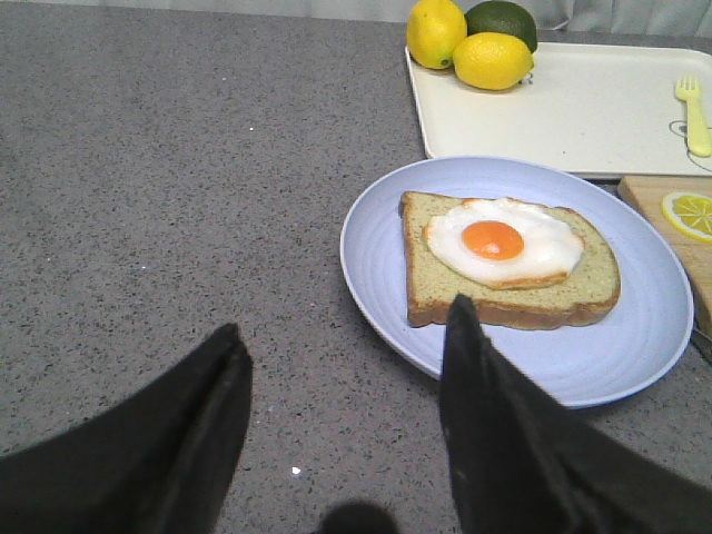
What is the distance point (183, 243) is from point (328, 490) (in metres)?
0.208

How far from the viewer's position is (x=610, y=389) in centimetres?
30.2

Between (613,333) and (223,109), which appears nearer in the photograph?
(613,333)

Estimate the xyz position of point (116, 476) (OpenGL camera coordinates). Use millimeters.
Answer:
(-28, -27, -64)

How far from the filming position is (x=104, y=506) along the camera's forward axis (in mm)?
60

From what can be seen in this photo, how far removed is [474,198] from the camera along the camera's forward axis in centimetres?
40.2

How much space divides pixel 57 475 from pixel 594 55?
72.9cm

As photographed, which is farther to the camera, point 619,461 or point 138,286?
point 138,286

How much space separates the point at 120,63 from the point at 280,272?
366 mm

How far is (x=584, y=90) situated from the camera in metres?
0.602

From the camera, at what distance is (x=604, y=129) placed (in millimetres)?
543

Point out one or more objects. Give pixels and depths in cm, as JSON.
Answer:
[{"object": "cream tray", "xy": [579, 110], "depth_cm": 56.8}, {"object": "round pale-blue plate", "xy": [384, 221], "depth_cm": 40.7}, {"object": "sandwich", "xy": [507, 260], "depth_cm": 35.1}, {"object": "thin lemon slice", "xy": [690, 210], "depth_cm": 42.2}]

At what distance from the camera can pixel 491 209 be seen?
1.274ft

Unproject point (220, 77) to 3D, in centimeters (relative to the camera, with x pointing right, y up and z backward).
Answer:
(-14.6, 17.7, -58.8)

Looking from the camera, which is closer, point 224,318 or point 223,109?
point 224,318

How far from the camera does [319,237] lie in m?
0.410

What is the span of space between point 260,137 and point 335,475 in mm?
322

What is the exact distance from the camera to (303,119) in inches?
21.02
